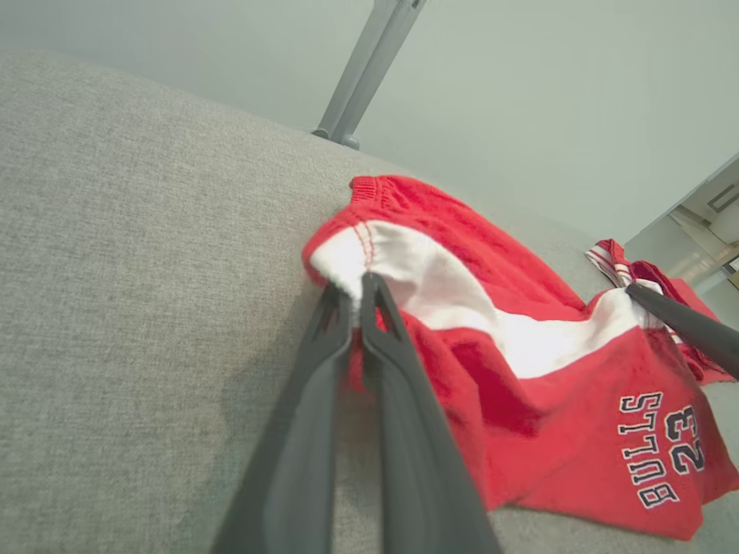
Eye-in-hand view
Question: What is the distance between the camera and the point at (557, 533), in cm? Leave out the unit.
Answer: 17.3

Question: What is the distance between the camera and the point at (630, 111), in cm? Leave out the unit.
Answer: 78.0

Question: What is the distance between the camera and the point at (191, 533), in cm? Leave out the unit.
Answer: 10.2

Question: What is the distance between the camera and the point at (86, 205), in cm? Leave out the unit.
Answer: 14.8

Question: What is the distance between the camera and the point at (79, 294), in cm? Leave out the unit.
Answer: 12.4

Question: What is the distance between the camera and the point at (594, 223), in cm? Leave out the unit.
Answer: 104.5

